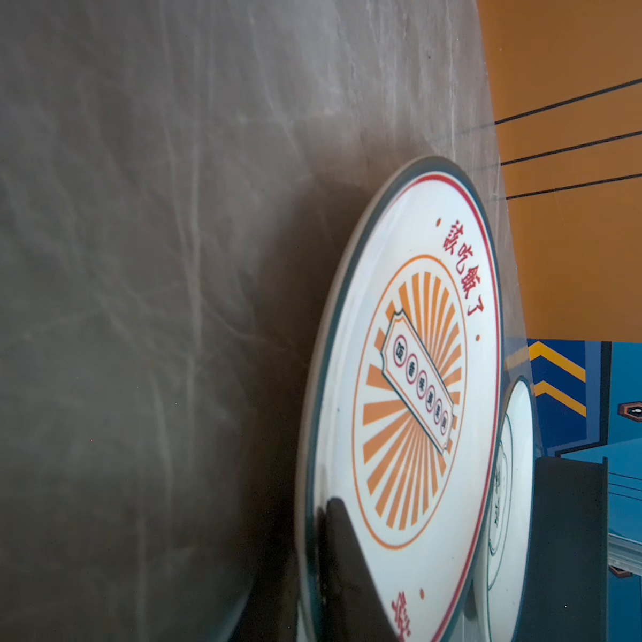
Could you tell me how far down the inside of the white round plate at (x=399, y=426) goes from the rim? Approximately 1.1 cm
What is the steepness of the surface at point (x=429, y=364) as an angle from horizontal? Approximately 3 deg
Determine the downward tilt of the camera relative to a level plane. Approximately 37 deg
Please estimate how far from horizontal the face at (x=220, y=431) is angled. Approximately 0 deg
